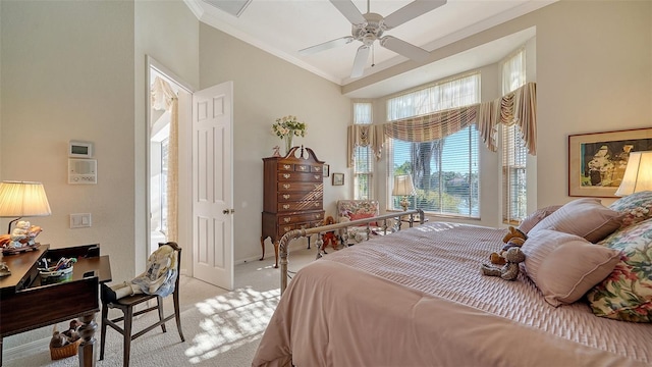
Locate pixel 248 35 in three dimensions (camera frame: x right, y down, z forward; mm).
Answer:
(-1195, -2273, 4020)

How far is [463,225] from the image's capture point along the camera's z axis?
2.54 meters

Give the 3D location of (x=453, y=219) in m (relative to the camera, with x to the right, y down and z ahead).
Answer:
(2.25, 0.64, 4.61)

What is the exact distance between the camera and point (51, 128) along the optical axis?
2.02 metres

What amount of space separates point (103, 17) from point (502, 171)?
16.6 ft

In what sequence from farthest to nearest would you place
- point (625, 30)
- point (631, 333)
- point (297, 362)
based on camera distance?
point (625, 30) → point (297, 362) → point (631, 333)

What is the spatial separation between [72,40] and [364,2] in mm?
2972

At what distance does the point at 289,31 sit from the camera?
3.91 meters

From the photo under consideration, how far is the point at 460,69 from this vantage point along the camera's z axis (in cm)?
437

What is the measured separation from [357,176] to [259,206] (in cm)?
249

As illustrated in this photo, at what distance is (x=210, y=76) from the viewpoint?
11.9 feet

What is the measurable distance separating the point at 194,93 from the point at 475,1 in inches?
146

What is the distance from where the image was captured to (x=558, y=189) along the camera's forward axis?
3072mm

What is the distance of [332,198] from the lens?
553 centimetres

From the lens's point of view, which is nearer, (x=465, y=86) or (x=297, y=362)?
(x=297, y=362)

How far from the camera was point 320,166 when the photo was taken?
462 cm

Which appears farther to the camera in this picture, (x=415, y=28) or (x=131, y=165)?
(x=415, y=28)

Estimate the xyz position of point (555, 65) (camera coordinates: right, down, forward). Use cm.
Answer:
(267, -137, 305)

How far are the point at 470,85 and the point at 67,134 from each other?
17.1ft

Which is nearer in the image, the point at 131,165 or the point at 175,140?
the point at 131,165

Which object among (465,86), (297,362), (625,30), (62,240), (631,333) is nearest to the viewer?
(631,333)

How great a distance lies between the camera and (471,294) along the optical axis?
1060 millimetres

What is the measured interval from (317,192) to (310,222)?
0.54 m
